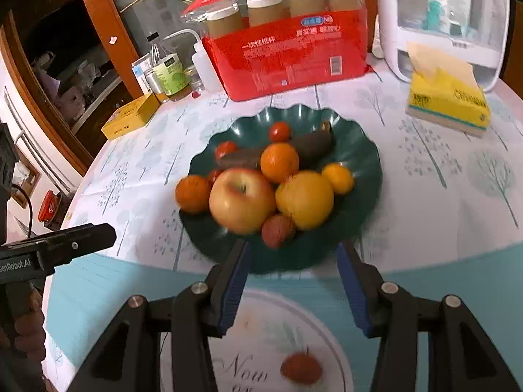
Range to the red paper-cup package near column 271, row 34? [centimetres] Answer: About 29.1 cm.
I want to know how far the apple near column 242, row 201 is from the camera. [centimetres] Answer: Estimated at 19.1 cm.
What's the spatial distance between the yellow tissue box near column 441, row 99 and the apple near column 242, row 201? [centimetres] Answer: Around 29.4 cm, point to point.
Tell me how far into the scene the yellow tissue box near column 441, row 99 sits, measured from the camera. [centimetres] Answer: 24.7 cm.
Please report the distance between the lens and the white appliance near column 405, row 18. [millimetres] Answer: 261 mm from the camera.
